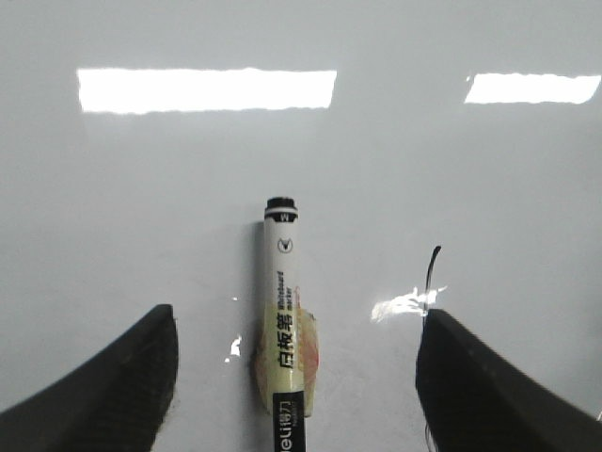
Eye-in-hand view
The surface at (51, 250) and the marker at (285, 311): distance?
A: 4 in B: 2 in C: 1 in D: 7 in
Answer:
A
Could you estimate how far the marker at (285, 311) is from the camera?
A: 13 in B: 7 in
Answer:
B
From where the camera stands, is the surface at (566, 89) or the surface at (393, 47) closer?
A: the surface at (566, 89) B: the surface at (393, 47)
Answer:
B
The surface at (566, 89) is how far from the surface at (393, 47)?
A: 5 in B: 11 in C: 2 in
Answer:
A
Length of the straight line joining the surface at (571, 335) and the surface at (314, 71)?
A: 8 in B: 5 in
Answer:
A
How much is the distance from the surface at (206, 211) to the surface at (503, 142)?
A: 4 in B: 13 in C: 7 in
Answer:
C
